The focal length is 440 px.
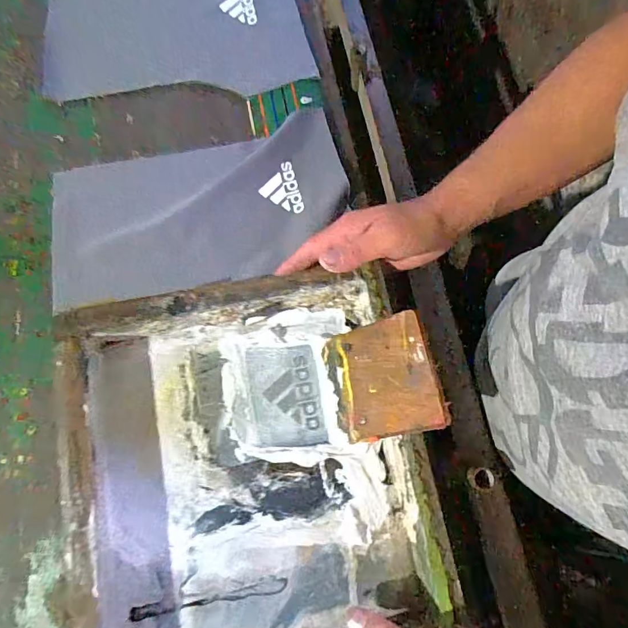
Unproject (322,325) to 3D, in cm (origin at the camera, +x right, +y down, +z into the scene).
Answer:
(0.9, 1.2, 45.9)

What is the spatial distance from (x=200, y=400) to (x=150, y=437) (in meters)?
0.05

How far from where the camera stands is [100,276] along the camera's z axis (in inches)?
20.61

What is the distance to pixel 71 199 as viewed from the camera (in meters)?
0.56

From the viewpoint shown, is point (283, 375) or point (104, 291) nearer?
point (283, 375)

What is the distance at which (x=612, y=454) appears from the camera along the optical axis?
0.30 m

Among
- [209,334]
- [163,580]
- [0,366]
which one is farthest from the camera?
[0,366]

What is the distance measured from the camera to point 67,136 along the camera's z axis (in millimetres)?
584

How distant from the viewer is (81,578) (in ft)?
1.10

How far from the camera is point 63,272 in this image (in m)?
0.53

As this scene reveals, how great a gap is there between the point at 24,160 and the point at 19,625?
541 millimetres

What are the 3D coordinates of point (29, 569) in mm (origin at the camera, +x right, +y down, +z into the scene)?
(-291, 262, 447)

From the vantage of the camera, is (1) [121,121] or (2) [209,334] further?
(1) [121,121]

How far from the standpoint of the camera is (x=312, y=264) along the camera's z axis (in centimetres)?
42.7

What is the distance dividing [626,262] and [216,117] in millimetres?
512

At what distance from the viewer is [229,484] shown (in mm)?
399

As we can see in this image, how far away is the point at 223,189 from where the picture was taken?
55.9 centimetres

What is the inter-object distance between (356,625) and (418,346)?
230 mm

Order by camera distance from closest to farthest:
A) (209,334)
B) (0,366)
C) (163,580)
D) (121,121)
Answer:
(163,580) < (209,334) < (0,366) < (121,121)

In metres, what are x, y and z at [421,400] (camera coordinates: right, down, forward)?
(0.091, 0.073, 0.370)

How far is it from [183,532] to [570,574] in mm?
374

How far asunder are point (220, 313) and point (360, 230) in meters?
0.16
